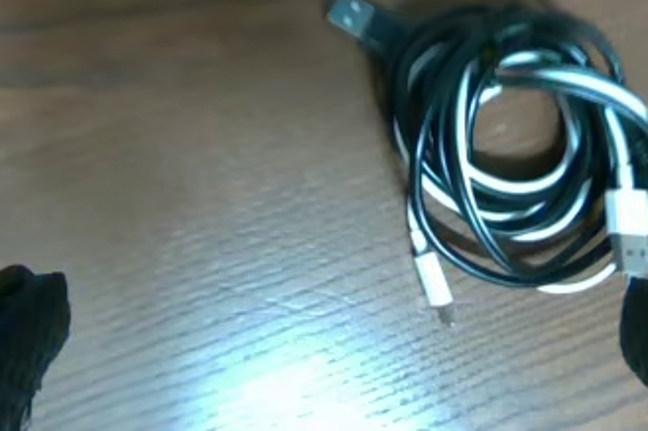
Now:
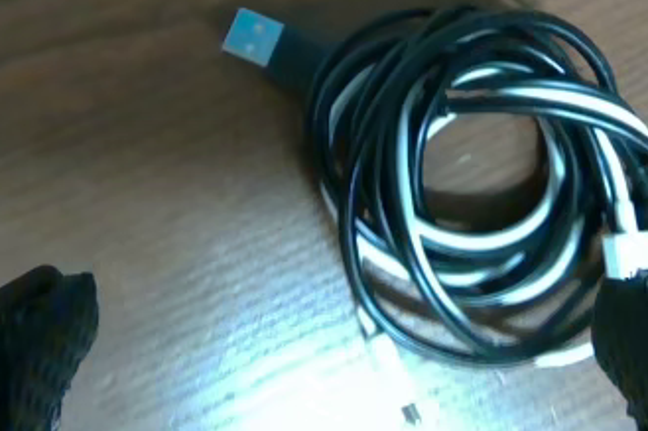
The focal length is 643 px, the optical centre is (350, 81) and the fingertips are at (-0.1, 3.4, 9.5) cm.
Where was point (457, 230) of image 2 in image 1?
[497, 177]
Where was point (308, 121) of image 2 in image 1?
[389, 82]
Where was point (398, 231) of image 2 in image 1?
[454, 173]
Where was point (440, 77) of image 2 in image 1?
[491, 58]
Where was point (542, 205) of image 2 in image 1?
[561, 165]
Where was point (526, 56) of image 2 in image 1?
[556, 48]
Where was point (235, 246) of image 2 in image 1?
[321, 174]
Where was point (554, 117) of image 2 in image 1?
[574, 96]
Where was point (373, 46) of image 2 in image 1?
[442, 29]
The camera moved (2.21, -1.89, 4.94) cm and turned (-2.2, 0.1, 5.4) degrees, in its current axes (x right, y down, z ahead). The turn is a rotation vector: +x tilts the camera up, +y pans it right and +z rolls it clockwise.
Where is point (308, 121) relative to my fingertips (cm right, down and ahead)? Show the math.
Same point in image 1: (389, 82)
Lens distortion: small
Corrected for the turn = (389, 82) rotated by (2.2, -0.1, -5.4) degrees = (387, 54)
Parallax in x = 387 − 308 = 79 px
Pixels from centre = 387 − 350 = 37 px
Depth = (focal length × move right − pixels from centre × move ahead) ÷ parallax = (643 × 2.21 − 37 × 4.94) ÷ 79 = (1421.03 − 182.78) ÷ 79 = 1238.25 ÷ 79 = 15.7 cm
Right of the camera = (x − centre x) × depth ÷ focal length = (308 − 350) × 15.7 ÷ 643 = -1.0 cm
Down from the camera = (y − centre y) × depth ÷ focal length = (121 − 81) × 15.7 ÷ 643 = 1.0 cm
From the fingertips = (right, down, depth) − fingertips = (-1.0, 1.0, 15.7) − (-0.1, 3.4, 9.5) = (-0.9, -2.4, 6.2) cm
Between the fingers? no
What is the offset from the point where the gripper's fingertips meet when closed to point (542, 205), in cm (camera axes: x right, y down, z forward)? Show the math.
Same point in image 1: (561, 165)
Lens distortion: small
Corrected for the turn = (561, 165) rotated by (2.2, -0.1, -5.4) degrees = (565, 120)
Parallax in y = 120 − 205 = -85 px
Pixels from centre = 120 − 81 = 39 px
Depth = (focal length × move down − pixels from centre × move ahead) ÷ parallax = (643 × (-1.89) − 39 × 4.94) ÷ (-85) = (-1215.27 − 192.66) ÷ (-85) = -1407.93 ÷ (-85) = 16.6 cm
Right of the camera = (x − centre x) × depth ÷ focal length = (542 − 350) × 16.6 ÷ 643 = 5.0 cm
Down from the camera = (y − centre y) × depth ÷ focal length = (205 − 81) × 16.6 ÷ 643 = 3.2 cm
From the fingertips = (right, down, depth) − fingertips = (5.0, 3.2, 16.6) − (-0.1, 3.4, 9.5) = (5.1, -0.2, 7.1) cm
Between the fingers? no
